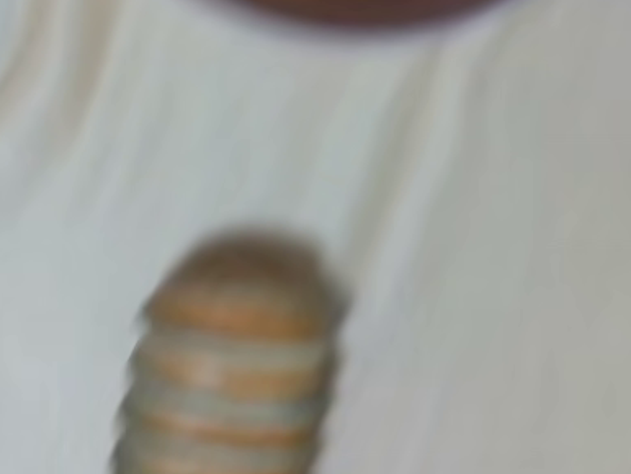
the spot at <388, 335> z distance from camera: 33.8 centimeters.
distance from camera to the spot at <334, 270>: 33.3 centimeters.
distance camera to the spot at <92, 17>: 31.2 centimeters.
the spot at <116, 432> observed depth: 35.2 centimeters.
the spot at <116, 432> to the spot at <334, 270> dist: 9.6 centimeters.
the spot at <15, 334> camera distance: 34.4 centimeters.
the spot at <187, 327> z-depth: 30.8 centimeters.
range to the spot at <334, 213>: 32.7 centimeters.
